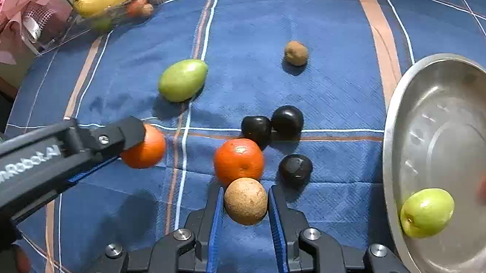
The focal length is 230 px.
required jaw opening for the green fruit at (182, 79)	2.1 in
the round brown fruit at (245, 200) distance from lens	4.5 in
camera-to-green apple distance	4.5 in
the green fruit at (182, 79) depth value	8.1 in
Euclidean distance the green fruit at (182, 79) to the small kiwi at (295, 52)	4.3 in
